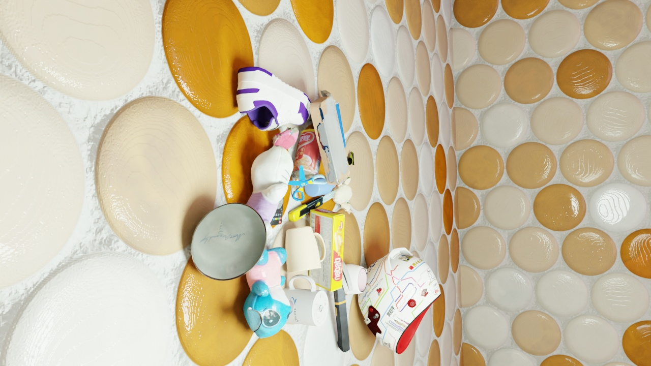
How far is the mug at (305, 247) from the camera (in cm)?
114.7
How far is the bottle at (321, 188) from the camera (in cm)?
128.1
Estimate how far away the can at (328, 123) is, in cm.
128.5
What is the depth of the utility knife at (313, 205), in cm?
125.6
